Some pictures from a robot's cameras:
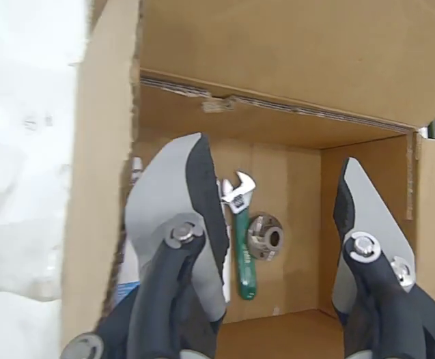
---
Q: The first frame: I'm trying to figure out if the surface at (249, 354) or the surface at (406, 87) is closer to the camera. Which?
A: the surface at (406, 87)
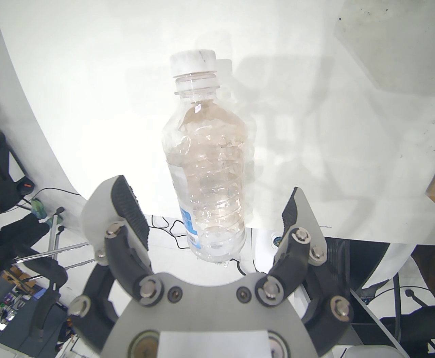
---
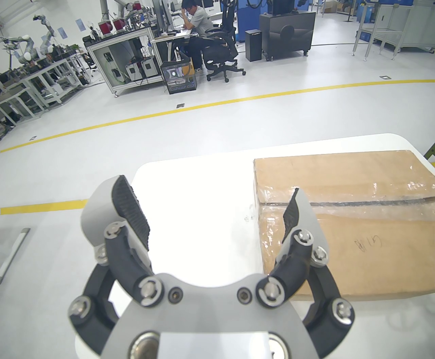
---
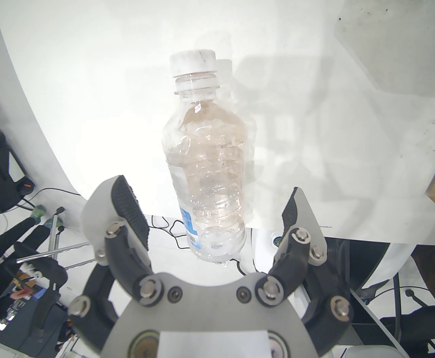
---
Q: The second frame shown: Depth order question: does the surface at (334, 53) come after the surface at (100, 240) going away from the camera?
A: yes
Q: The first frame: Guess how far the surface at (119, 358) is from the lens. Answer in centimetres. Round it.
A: about 8cm
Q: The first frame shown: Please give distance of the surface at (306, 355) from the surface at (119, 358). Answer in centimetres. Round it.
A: about 29cm
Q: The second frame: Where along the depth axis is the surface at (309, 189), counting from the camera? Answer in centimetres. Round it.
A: about 17cm
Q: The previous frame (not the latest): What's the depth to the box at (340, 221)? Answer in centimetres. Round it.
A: about 23cm
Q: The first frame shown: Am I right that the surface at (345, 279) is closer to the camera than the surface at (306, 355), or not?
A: yes
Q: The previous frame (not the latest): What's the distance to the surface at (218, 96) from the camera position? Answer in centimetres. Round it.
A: about 229cm
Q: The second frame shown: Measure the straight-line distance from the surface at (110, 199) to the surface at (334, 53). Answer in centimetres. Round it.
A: about 18cm
